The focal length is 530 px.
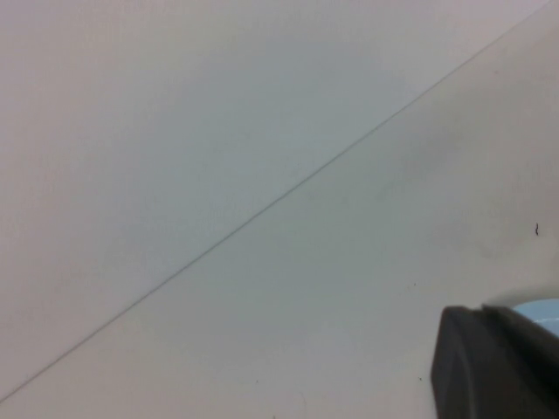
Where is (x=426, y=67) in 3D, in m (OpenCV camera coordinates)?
(0.168, -0.170, 0.618)

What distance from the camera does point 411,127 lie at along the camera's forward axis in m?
0.631

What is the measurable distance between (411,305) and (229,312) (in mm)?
180

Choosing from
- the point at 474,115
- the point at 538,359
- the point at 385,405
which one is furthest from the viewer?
the point at 474,115

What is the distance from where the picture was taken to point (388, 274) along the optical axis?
527 mm

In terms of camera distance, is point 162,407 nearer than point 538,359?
No

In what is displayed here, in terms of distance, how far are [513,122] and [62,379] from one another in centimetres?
55.3

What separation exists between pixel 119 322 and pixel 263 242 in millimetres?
172

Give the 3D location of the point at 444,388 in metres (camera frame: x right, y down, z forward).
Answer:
(0.033, 0.036, 0.110)

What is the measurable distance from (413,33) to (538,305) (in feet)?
0.990

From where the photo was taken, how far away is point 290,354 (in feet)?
1.645

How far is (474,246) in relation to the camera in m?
0.526

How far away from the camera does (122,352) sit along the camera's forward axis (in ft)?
1.753

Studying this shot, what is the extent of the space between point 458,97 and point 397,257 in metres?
0.235

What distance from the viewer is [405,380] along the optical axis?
467 millimetres

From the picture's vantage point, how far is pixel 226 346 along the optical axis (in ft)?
1.704

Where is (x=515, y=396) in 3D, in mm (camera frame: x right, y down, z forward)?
(35, 27, 80)

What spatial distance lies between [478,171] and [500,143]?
4.7cm

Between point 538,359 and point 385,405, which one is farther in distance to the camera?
point 385,405

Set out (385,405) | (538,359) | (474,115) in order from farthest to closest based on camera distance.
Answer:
(474,115) > (385,405) > (538,359)

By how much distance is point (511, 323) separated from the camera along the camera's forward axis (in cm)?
10.6

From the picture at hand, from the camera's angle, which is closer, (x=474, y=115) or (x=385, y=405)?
(x=385, y=405)

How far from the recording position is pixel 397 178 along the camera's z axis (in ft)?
1.943
